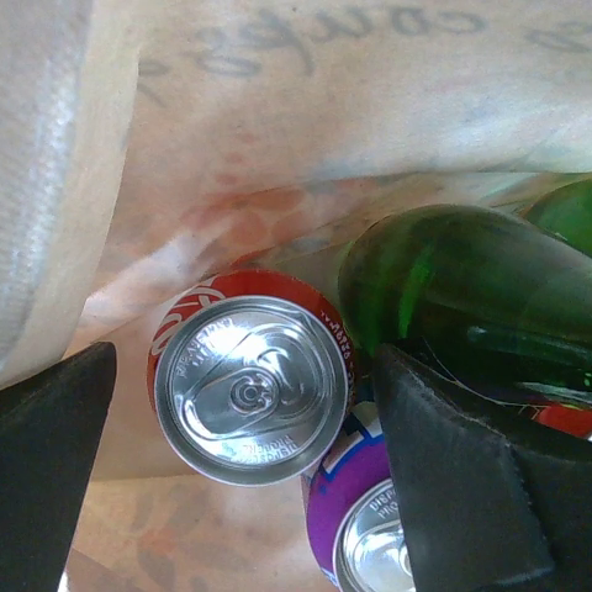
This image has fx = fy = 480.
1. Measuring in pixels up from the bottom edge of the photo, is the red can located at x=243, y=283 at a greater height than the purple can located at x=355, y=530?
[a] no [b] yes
b
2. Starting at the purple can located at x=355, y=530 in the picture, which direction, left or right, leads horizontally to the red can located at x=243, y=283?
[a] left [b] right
a
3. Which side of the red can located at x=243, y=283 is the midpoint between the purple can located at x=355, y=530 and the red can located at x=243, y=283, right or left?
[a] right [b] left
a
